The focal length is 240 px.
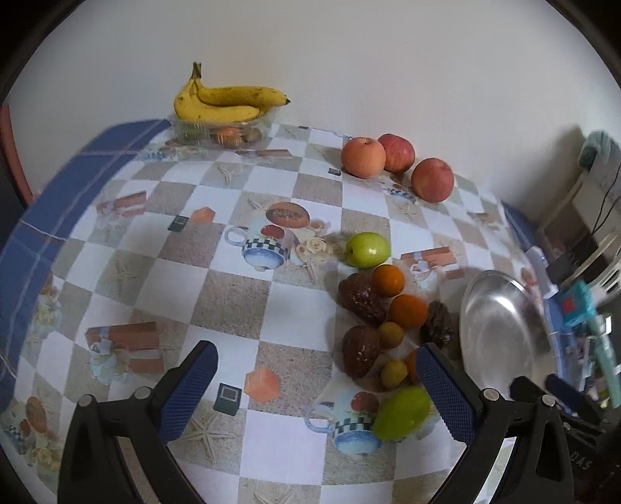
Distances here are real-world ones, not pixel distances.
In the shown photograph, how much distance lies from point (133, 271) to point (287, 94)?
421mm

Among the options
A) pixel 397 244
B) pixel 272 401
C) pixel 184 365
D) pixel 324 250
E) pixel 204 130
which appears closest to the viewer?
pixel 184 365

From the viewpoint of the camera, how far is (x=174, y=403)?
0.065 metres

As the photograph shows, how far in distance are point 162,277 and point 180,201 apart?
11.5 cm

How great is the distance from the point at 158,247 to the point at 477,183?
676 millimetres

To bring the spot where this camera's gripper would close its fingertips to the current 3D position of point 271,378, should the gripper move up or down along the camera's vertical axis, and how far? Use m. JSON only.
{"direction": "down", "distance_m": 0.054}

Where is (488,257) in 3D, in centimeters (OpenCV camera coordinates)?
(28.8, -2.6, 31.8)

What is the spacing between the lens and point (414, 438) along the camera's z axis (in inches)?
6.69

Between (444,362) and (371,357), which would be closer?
(444,362)

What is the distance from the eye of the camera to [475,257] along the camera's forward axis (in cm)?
30.9

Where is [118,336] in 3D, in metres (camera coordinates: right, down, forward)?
(-0.188, 0.061, 0.165)

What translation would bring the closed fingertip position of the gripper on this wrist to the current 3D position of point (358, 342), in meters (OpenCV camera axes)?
(0.036, 0.022, 0.056)

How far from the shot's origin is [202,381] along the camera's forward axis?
0.289 feet

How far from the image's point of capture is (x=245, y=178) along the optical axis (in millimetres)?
306

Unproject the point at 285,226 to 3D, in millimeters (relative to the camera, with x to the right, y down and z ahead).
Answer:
(-34, -55, 274)

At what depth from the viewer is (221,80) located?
34.4cm

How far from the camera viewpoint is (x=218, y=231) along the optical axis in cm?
25.3

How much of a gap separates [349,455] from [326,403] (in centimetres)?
5.3

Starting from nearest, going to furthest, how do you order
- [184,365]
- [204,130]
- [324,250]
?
1. [184,365]
2. [324,250]
3. [204,130]

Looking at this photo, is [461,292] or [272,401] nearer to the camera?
[272,401]

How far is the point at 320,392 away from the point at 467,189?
0.512 metres

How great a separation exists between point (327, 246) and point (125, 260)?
23.8 cm

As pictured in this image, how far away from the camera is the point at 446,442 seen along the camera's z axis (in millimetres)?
169

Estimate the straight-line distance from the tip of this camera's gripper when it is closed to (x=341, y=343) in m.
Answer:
0.091

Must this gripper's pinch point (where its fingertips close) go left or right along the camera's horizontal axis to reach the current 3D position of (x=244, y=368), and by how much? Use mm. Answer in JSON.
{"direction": "left", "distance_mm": 59}

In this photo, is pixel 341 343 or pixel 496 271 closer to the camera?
pixel 341 343

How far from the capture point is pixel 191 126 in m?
0.310
